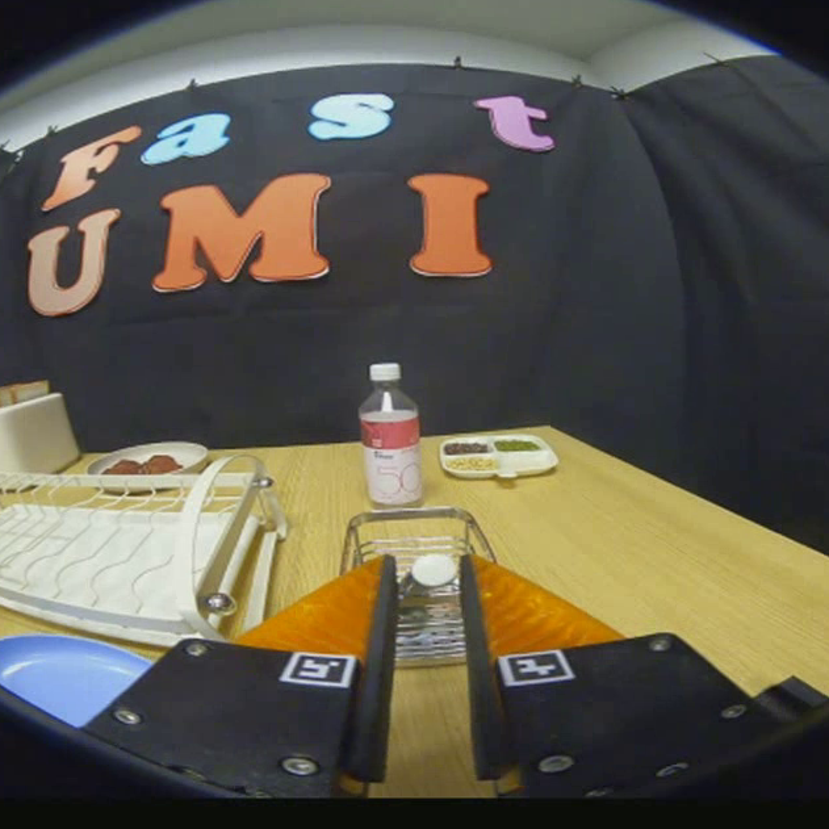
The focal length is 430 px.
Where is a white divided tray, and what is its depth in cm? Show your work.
Position in the image: (497, 456)
Opposite edges: (439, 456), (557, 456)
Size in the image = 557 − 439 = 118 px
Physical size ≈ 16.2 cm
Depth = focal length × physical size ÷ size in the image = 430 × 16.2 ÷ 118 = 59.0 cm
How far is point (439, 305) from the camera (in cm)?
71.1
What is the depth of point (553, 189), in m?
0.704
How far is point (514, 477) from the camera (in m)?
0.527
